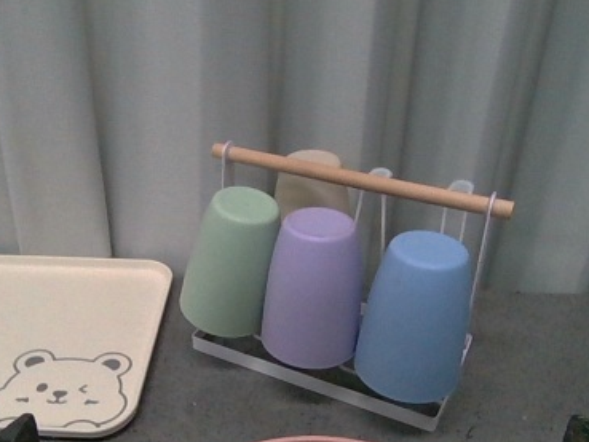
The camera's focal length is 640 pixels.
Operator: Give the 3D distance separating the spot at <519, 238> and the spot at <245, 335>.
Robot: ~36.4 centimetres
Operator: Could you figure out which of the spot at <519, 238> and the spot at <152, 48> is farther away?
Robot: The spot at <519, 238> lies farther out.
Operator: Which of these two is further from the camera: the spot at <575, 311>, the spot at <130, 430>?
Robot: The spot at <575, 311> is farther.
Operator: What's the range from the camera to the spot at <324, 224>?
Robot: It's roughly 46.0 centimetres from the lens.
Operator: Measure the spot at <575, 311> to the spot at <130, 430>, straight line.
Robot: Somewhere around 47.3 centimetres.
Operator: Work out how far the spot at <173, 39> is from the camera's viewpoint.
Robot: The camera is 59.0 centimetres from the spot at <173, 39>.
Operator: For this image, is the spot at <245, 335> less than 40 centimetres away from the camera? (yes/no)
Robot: No
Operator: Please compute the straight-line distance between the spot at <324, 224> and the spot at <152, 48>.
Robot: About 26.4 centimetres apart.
